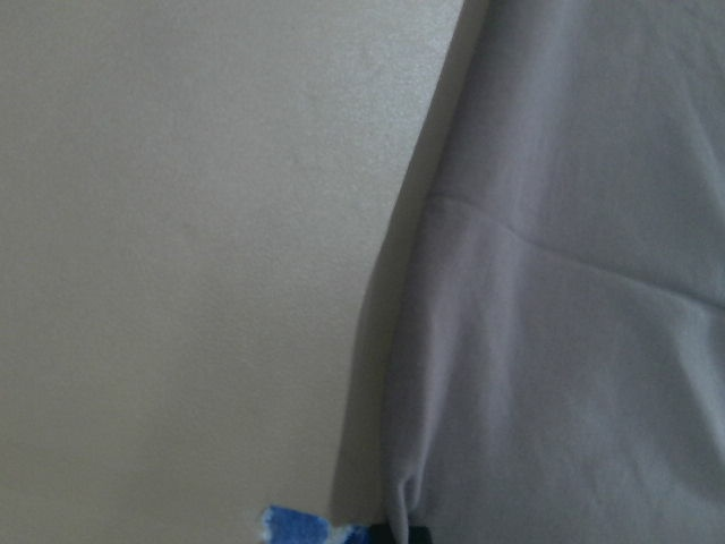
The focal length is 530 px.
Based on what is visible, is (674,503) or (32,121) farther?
(674,503)

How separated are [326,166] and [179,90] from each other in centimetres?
4.4

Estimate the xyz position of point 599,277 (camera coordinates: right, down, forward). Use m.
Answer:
(0.095, 0.001, 0.212)

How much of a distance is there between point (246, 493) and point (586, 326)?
0.142 meters

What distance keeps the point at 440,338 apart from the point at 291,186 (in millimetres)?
67

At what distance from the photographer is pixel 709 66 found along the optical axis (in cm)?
24.1

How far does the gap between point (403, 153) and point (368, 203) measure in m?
0.021

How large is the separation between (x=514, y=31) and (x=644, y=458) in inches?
6.94

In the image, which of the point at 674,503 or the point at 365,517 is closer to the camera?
the point at 365,517

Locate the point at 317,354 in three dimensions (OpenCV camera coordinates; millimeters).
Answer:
(-13, 23, 150)

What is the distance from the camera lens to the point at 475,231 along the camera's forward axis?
0.178m

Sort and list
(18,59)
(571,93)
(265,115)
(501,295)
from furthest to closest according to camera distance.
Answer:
(571,93), (501,295), (265,115), (18,59)

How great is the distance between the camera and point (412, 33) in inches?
6.59

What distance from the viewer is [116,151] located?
0.129 metres

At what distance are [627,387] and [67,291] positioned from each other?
20.4cm

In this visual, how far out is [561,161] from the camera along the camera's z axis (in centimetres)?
20.6

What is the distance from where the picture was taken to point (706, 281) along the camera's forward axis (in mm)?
232

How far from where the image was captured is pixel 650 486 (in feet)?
0.715

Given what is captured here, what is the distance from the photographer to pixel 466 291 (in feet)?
0.579

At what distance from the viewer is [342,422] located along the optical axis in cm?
15.4

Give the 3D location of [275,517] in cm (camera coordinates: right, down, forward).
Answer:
(-2.4, 6.6, 14.4)

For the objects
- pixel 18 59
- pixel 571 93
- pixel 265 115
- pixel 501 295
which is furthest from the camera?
pixel 571 93

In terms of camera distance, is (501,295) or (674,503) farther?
(674,503)
